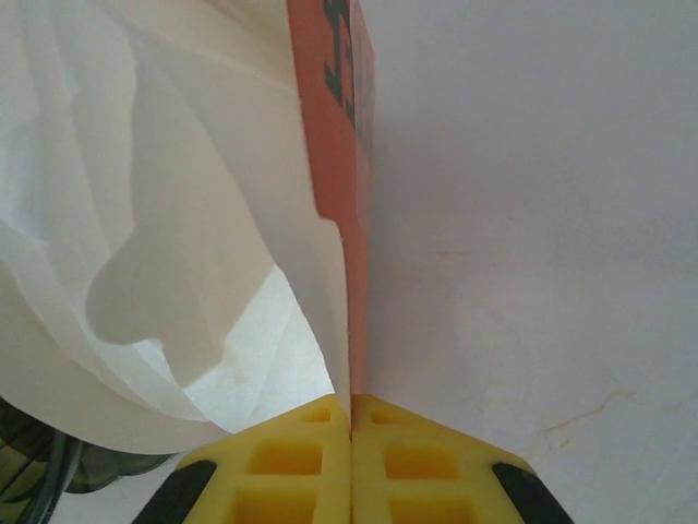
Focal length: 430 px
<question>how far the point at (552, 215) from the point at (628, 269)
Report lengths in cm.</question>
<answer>about 3.4cm</answer>
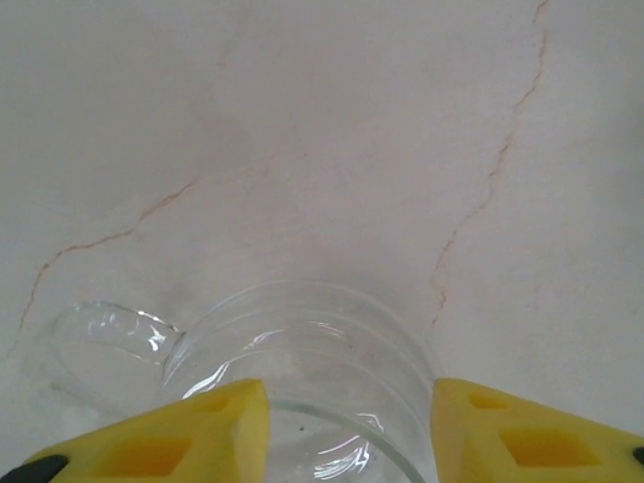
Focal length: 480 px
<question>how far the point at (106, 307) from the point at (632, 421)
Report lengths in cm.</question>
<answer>about 21.0cm</answer>
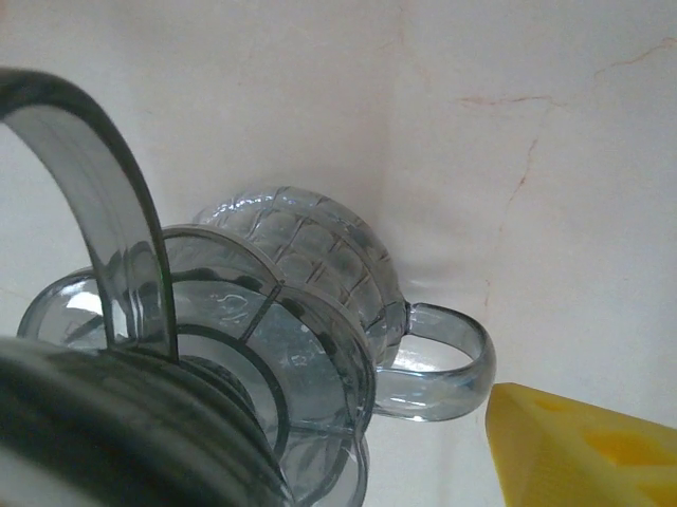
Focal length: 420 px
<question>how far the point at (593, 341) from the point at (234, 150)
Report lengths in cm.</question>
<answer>about 19.1cm</answer>
